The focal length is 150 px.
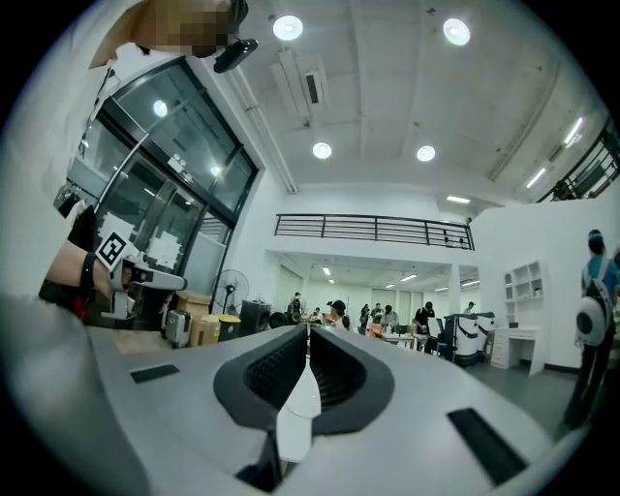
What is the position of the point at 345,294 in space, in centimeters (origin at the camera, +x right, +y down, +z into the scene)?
(167.8, 201.7, 695.7)

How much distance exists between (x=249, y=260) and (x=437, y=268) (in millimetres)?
5351

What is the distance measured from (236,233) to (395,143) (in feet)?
17.912

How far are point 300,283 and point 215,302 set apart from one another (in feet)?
16.601

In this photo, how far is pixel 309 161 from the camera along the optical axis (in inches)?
186.79

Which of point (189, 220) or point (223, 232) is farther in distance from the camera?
point (223, 232)

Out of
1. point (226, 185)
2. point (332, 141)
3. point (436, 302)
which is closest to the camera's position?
point (226, 185)

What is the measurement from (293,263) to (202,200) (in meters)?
4.198

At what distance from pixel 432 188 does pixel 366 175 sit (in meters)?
2.256

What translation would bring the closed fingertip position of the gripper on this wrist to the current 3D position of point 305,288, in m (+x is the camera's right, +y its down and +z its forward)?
(-0.283, 1.718, 7.338)

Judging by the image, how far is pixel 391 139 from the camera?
140.13 inches

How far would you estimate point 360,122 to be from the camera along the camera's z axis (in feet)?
10.625

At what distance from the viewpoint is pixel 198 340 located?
1624 millimetres

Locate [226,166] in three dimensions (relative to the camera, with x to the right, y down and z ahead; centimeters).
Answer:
(-199.9, -207.1, 285.1)

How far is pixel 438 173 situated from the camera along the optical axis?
3.814m

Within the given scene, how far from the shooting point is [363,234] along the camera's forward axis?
395.7cm

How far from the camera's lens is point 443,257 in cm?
311.0

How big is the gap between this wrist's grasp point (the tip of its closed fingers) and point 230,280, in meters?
3.265

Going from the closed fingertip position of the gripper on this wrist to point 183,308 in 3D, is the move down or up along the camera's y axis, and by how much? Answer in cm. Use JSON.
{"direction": "down", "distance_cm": 80.4}

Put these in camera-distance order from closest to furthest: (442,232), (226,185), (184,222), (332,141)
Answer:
(184,222)
(226,185)
(442,232)
(332,141)

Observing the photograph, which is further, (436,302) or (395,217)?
(436,302)

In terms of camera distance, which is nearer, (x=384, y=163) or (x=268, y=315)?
(x=268, y=315)

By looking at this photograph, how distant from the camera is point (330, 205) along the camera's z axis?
14.758ft

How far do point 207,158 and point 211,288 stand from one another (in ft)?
9.319

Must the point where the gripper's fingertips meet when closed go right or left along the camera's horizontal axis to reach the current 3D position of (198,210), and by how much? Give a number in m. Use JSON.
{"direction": "left", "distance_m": 2.176}

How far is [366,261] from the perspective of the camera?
3.922m

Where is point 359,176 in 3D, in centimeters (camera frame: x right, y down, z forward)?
(162.3, -258.2, 441.6)
